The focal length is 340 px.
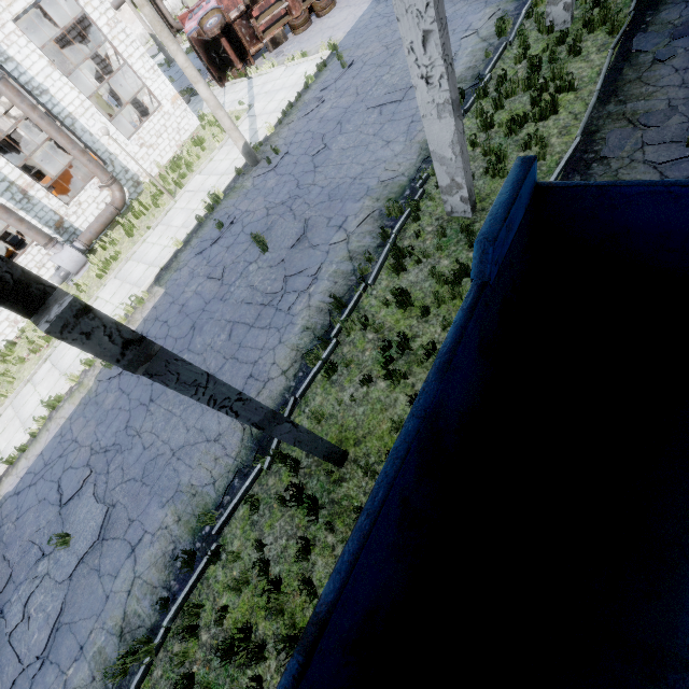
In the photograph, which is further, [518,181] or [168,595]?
[168,595]

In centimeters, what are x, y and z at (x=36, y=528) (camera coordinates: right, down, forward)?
(-789, 470, 881)

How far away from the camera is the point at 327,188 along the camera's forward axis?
1074 cm

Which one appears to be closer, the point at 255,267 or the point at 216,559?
the point at 216,559

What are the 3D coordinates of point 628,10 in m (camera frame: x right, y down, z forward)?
(7.22, -8.51, 8.77)

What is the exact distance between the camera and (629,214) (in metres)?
3.29

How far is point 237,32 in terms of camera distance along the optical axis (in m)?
19.6

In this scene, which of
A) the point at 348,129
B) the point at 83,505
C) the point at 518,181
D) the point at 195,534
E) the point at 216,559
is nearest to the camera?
the point at 518,181

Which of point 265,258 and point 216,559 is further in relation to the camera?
point 265,258

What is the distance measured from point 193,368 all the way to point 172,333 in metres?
8.15

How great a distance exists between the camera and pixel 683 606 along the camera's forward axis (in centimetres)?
253

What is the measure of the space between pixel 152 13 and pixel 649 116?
13133 mm

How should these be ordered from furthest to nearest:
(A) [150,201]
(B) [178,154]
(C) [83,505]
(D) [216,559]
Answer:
(B) [178,154]
(A) [150,201]
(C) [83,505]
(D) [216,559]

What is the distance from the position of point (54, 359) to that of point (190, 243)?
22.5 feet

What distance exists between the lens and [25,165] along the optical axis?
91.1 feet

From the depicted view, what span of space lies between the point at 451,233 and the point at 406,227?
1.18 meters

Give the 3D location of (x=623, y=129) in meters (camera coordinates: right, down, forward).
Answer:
(5.66, -4.35, 6.98)

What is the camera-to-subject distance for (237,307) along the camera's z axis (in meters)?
9.77

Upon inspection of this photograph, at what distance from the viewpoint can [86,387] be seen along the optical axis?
11.2 metres

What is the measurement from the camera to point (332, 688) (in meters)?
2.67

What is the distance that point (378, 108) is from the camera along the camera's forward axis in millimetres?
11844

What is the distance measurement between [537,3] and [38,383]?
68.8ft

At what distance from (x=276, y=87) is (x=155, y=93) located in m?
6.43
